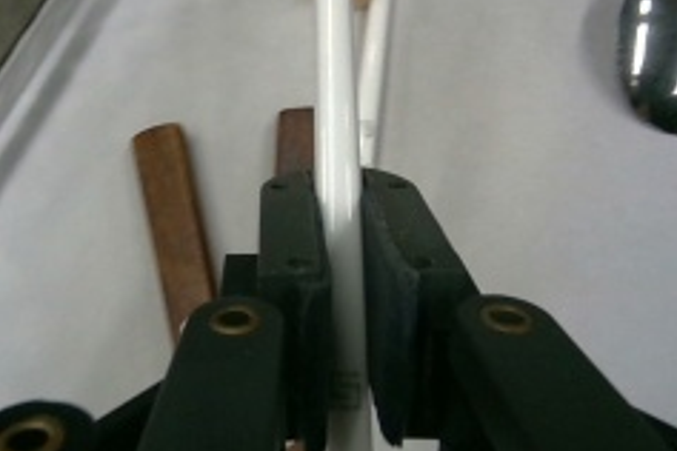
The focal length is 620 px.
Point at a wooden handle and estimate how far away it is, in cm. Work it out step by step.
Location: (164, 155)
Edges: (154, 236), (201, 226)
Apparent size = sqrt((201 - 154)^2 + (236 - 226)^2) = 48 px
Physical size: about 1.3 cm
Distance = focal length * physical size / apparent size = 620 * 1.3 / 48 = 16.8 cm
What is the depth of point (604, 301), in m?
0.158
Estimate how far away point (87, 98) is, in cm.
20.1
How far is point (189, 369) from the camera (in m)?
0.062
